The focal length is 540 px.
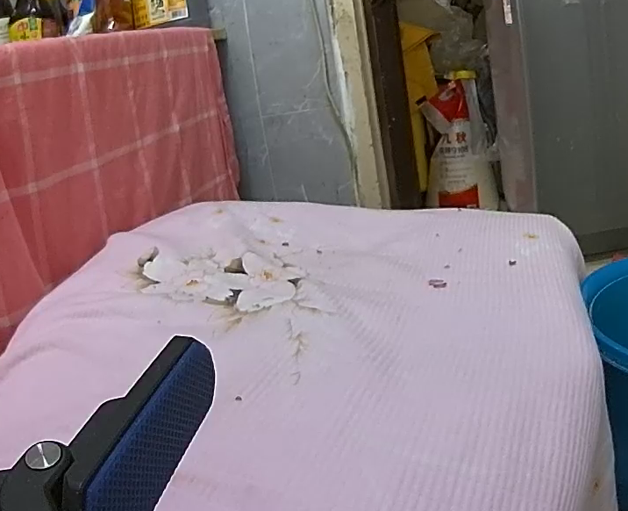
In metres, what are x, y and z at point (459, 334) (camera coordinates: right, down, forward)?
(0.092, 0.053, 0.339)

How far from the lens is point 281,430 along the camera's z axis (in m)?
0.272

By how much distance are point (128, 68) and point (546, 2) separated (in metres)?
0.966

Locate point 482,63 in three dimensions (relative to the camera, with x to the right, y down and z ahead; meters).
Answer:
(0.578, -0.669, 1.734)

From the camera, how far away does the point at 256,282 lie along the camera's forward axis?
456 mm

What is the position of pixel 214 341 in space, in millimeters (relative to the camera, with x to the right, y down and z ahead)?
(-69, 59, 363)

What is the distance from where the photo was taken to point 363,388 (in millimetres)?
299

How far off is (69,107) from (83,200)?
10.1cm

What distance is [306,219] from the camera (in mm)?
586

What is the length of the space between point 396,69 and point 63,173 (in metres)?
1.346

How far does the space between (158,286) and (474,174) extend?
152.5 cm

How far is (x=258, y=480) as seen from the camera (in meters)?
0.241

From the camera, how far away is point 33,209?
487mm

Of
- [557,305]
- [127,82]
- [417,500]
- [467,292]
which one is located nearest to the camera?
[417,500]

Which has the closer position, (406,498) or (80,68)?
(406,498)

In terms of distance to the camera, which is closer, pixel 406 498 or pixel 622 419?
pixel 406 498

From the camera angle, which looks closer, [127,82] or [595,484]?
[595,484]

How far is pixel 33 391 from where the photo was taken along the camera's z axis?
13.10 inches

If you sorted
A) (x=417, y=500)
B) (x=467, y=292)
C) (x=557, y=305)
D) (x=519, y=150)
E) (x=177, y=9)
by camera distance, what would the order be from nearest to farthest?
(x=417, y=500), (x=557, y=305), (x=467, y=292), (x=177, y=9), (x=519, y=150)

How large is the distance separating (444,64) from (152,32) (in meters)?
1.356

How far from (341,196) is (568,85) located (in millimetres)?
643

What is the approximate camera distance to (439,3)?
1707 millimetres

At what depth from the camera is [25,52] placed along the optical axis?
0.458 m
